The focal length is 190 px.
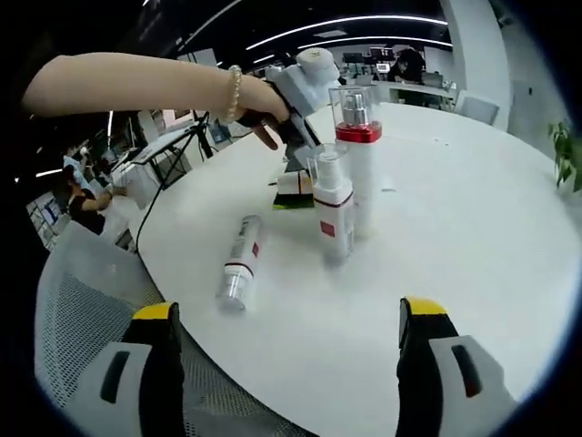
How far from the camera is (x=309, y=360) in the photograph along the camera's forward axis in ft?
0.43

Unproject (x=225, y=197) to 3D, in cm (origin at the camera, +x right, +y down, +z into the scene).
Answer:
(-12.7, -4.4, 37.4)

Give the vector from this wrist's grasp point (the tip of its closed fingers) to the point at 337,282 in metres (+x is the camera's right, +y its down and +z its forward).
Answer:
(0.039, 0.010, 0.059)

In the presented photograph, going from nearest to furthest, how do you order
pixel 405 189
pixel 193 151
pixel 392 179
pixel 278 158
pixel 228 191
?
pixel 405 189 → pixel 392 179 → pixel 228 191 → pixel 278 158 → pixel 193 151

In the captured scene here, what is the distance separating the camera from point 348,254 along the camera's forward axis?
0.21m

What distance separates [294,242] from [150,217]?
0.41m

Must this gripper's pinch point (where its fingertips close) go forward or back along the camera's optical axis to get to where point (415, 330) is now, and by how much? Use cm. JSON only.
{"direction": "back", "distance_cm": 6.5}

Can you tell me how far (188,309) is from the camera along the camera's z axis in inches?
7.65

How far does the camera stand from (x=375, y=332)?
13.7 centimetres

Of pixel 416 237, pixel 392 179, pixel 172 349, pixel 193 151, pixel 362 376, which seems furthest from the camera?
pixel 193 151

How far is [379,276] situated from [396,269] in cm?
2.1

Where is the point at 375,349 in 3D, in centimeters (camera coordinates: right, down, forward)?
(7.4, 11.2, 12.5)

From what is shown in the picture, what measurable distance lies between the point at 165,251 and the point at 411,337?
359 millimetres

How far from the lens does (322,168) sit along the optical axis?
0.454ft

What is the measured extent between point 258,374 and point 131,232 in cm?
47.7

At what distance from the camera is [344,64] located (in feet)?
12.83

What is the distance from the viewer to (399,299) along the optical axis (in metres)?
0.15

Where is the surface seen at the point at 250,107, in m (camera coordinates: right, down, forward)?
(-0.044, -0.128, 0.193)

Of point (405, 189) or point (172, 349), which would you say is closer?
point (172, 349)

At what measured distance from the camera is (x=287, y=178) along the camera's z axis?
0.955 feet

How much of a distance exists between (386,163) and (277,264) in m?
0.29

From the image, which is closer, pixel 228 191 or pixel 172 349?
pixel 172 349

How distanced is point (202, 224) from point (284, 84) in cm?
26.3

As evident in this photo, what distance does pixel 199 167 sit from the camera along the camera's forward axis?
22.71 inches

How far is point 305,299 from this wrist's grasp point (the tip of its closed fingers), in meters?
0.06

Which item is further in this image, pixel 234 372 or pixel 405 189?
pixel 405 189

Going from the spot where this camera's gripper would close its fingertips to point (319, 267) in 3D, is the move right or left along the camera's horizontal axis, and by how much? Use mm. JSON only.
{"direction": "right", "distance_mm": 23}
